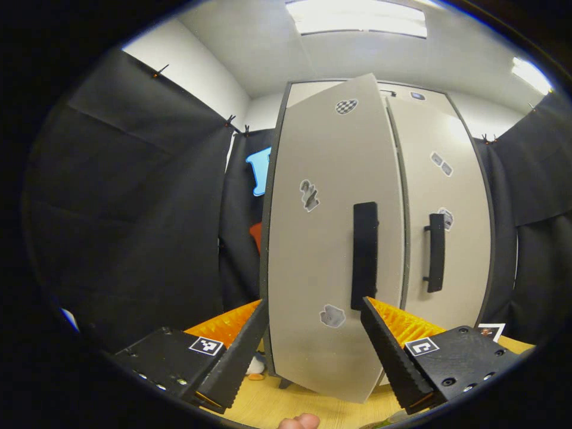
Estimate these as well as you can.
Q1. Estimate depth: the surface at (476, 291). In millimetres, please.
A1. The camera is 213 millimetres from the surface at (476, 291).

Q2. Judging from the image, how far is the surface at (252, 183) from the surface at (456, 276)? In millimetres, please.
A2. About 1182 millimetres.

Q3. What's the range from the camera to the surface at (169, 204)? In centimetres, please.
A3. Around 78.5 centimetres.

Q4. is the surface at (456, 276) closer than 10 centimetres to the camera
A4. No.

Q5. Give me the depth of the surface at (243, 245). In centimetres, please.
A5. Roughly 112.0 centimetres from the viewpoint.

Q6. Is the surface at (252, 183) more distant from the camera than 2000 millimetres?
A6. No.

